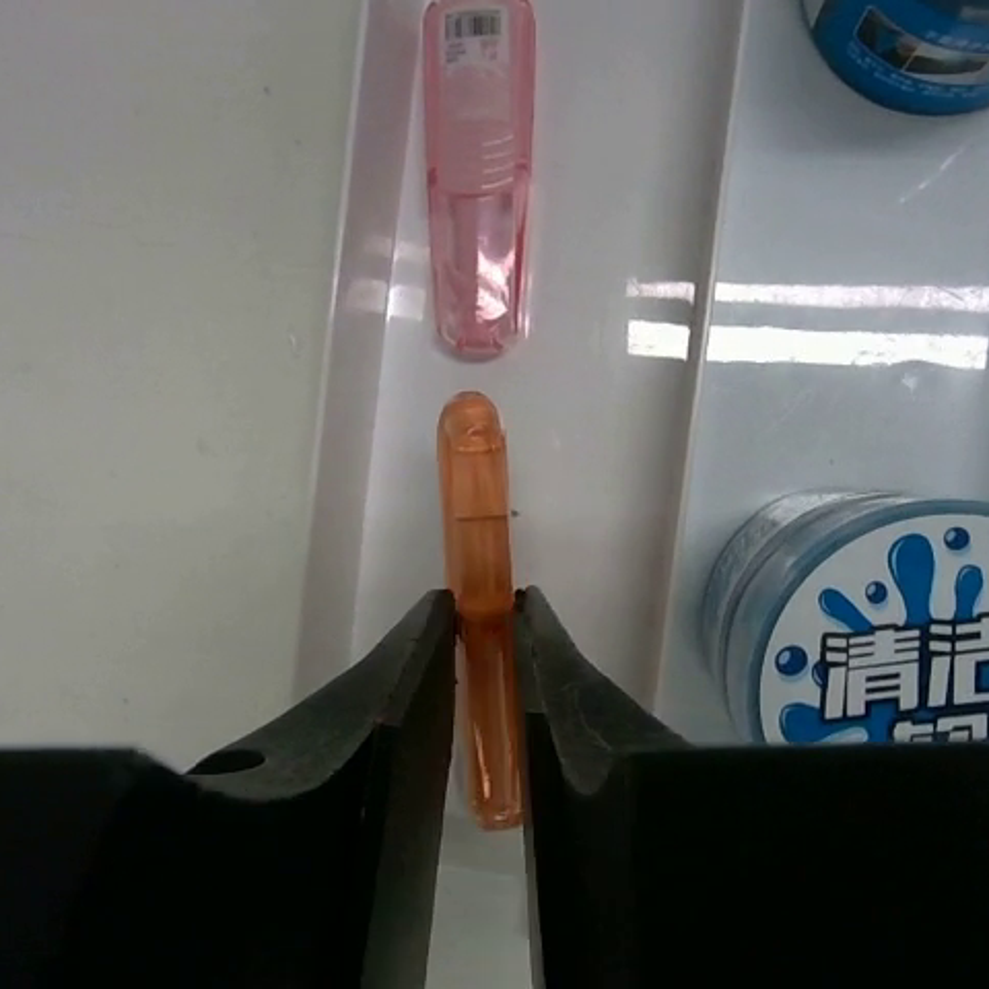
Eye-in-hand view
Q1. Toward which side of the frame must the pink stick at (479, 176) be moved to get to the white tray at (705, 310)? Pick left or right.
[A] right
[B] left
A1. A

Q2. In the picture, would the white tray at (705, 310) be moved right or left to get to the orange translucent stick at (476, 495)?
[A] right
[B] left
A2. B

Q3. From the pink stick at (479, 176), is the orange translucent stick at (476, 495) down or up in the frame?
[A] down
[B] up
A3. A

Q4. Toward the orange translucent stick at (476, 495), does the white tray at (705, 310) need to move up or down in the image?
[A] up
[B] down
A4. B

